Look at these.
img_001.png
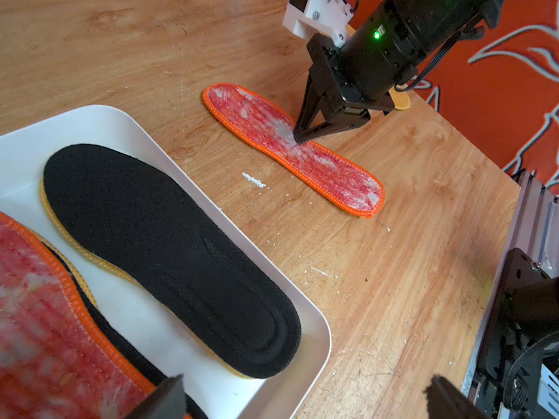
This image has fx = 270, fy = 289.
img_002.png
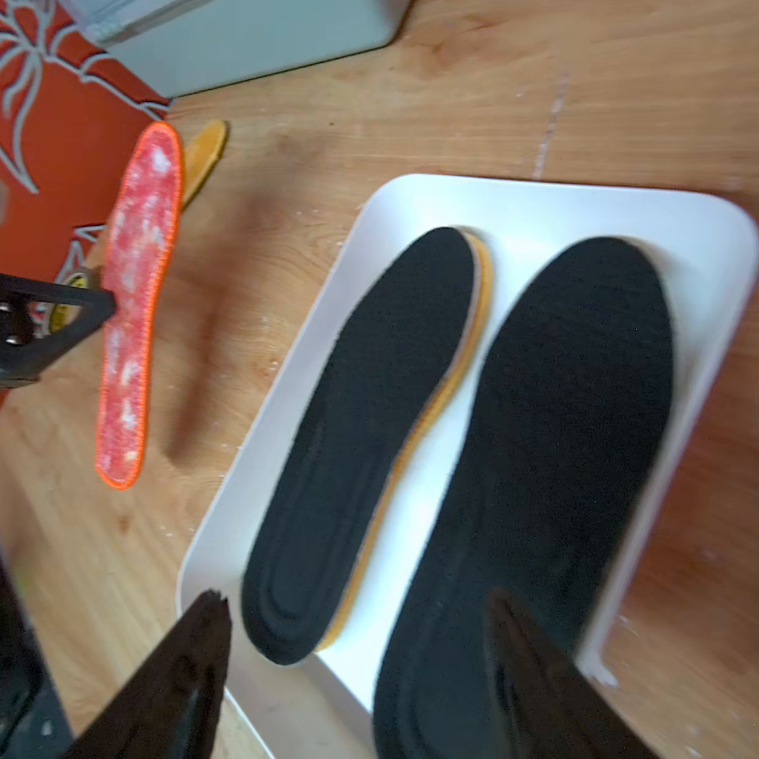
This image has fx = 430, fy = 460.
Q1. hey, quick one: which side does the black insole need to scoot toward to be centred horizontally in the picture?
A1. Left.

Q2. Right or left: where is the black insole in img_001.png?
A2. Left.

